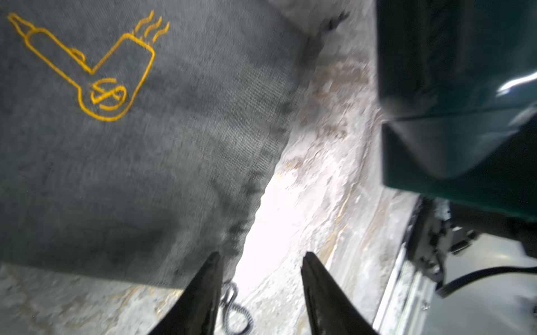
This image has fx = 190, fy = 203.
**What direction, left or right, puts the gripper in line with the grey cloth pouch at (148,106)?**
It's left for the grey cloth pouch at (148,106).

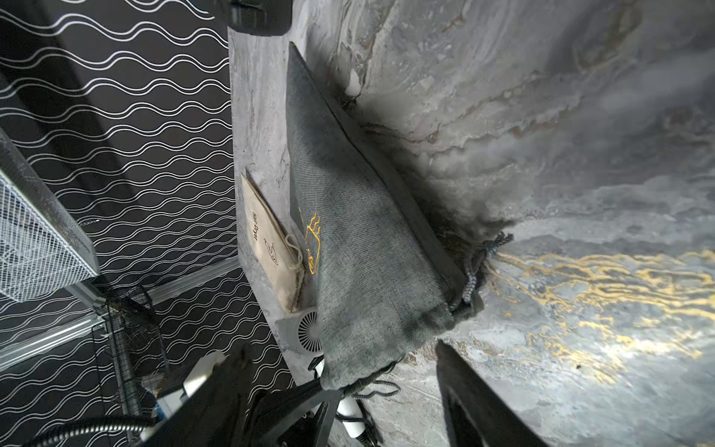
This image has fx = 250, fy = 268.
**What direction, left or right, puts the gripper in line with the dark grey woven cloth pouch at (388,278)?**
It's right for the dark grey woven cloth pouch at (388,278).

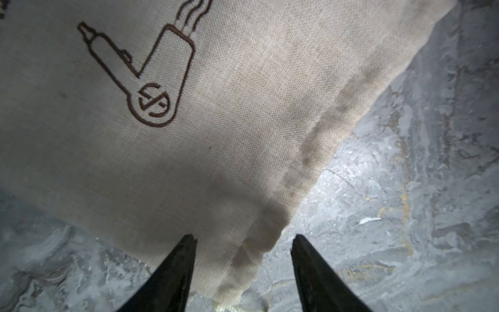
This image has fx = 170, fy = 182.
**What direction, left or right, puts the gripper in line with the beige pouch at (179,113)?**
It's left for the beige pouch at (179,113).

